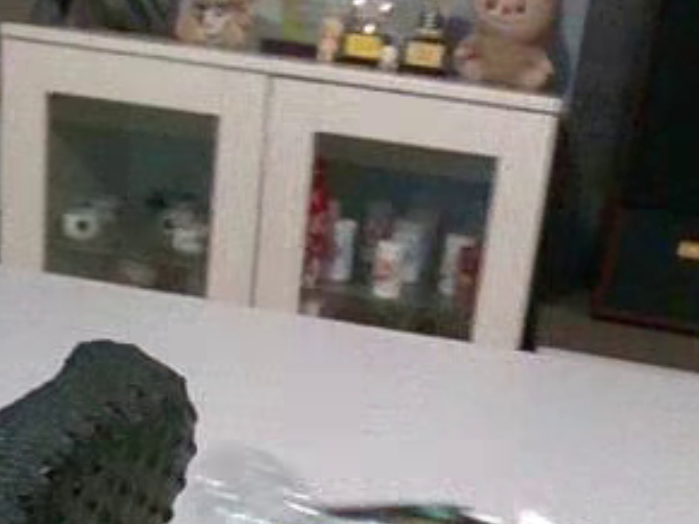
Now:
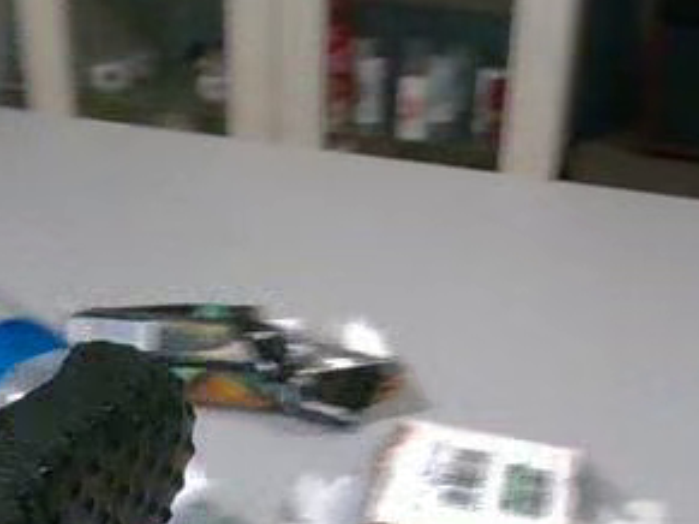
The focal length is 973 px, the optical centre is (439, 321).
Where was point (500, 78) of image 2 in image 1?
[471, 246]
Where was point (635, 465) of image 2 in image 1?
out of view
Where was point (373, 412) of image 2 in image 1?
out of view
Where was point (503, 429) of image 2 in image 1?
out of view
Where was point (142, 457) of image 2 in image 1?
on the gripper
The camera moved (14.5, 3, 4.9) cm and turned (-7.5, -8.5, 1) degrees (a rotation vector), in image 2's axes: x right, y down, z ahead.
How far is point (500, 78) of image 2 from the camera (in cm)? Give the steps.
In image 1: (471, 246)
Lens distortion: small
Without the rotation = (471, 246) rotated by (7.5, 8.5, -1) degrees = (617, 111)
Disparity in x = 617 - 500 = 117 px
Pixels from centre = 617 - 439 = 178 px
Depth = (focal length * move right - pixels from centre * move ahead) / disparity = (973 * 14.5 - 178 * 4.9) / 117 = (14108.5 - 872.2) / 117 = 13236.3 / 117 = 113.1 cm
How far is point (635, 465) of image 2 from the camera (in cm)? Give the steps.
In image 1: out of view, so can't triangulate
Estimated depth: about 34.1 cm
